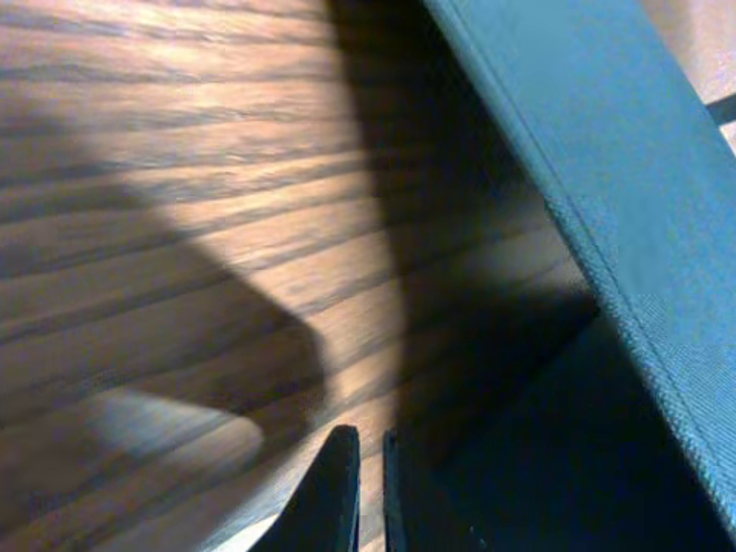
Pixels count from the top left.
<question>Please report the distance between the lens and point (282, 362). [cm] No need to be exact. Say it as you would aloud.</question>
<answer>ten centimetres</answer>
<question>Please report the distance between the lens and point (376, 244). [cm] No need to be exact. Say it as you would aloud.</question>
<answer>twelve centimetres</answer>
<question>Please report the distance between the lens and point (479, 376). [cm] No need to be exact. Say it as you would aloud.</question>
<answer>sixteen centimetres</answer>
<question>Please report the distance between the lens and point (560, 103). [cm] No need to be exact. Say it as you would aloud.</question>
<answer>nine centimetres</answer>
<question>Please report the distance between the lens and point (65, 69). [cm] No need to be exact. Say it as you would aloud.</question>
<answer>seven centimetres</answer>
